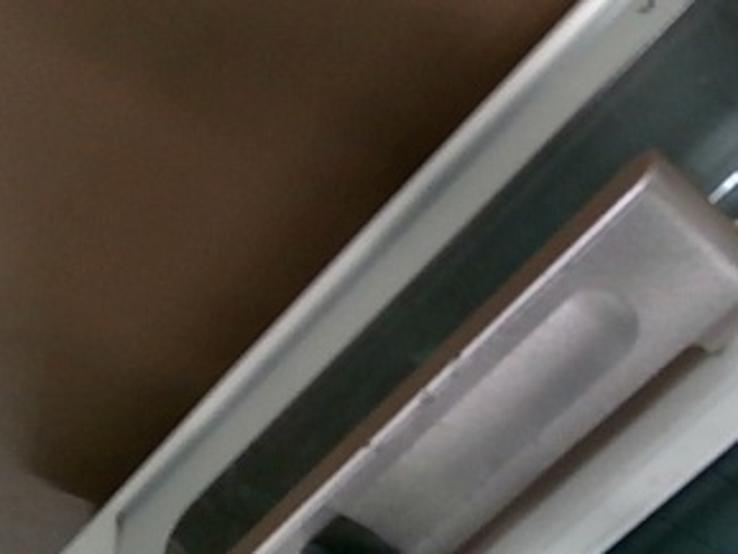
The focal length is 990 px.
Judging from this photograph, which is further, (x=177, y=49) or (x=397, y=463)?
(x=177, y=49)

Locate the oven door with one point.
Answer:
(440, 322)

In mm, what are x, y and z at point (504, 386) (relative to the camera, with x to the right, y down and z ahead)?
(21, 16, 148)

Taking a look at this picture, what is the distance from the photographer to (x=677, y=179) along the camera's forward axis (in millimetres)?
139

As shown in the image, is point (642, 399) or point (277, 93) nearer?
point (642, 399)

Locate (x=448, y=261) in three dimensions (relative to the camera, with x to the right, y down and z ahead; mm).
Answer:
(22, -4, 265)

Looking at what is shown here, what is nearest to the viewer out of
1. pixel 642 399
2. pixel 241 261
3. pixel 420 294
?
pixel 642 399

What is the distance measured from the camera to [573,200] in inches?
9.16

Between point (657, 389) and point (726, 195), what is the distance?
6.7 centimetres

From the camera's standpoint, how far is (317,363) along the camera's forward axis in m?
0.292

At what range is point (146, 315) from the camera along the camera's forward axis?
34.3cm

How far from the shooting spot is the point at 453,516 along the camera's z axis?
157 millimetres

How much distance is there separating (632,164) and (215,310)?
227 mm

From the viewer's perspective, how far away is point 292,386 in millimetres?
298

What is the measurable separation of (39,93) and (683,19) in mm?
180

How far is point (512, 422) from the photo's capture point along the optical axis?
151 mm

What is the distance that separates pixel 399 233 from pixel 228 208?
2.45 inches

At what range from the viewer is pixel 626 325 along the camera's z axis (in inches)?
5.71
